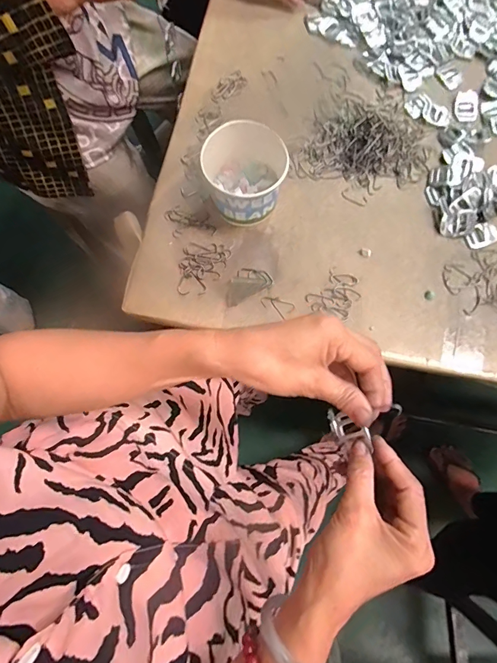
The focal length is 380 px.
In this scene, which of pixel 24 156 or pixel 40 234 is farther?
pixel 40 234

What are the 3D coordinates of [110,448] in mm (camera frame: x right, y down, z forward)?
(-136, 115, 377)

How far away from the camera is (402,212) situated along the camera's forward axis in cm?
47.3

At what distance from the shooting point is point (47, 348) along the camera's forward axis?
0.306 metres

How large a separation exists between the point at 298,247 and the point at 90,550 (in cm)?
36.4

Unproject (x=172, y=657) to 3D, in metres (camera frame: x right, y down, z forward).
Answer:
(-0.059, 0.253, 0.297)

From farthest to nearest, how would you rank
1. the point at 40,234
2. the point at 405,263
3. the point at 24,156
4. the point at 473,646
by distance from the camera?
the point at 40,234 → the point at 473,646 → the point at 24,156 → the point at 405,263

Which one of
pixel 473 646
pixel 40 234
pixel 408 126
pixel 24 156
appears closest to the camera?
pixel 408 126

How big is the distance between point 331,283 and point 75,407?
0.987 feet

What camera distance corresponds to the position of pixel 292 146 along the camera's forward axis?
19.43 inches

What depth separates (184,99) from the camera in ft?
1.712

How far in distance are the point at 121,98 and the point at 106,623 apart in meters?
0.730

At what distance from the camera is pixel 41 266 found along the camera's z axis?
143.0 centimetres

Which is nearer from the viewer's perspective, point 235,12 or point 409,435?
point 235,12

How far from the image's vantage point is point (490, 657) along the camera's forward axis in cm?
100.8

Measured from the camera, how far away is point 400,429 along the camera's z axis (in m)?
1.118

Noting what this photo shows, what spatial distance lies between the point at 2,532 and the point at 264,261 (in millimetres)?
353

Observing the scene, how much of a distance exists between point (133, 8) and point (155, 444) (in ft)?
2.428

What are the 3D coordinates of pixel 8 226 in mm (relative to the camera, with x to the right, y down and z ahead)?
(-837, -364, 1331)

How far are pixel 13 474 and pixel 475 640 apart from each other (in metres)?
1.275

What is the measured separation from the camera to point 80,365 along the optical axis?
300 millimetres

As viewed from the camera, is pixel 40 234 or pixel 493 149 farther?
pixel 40 234

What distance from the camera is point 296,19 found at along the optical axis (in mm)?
548
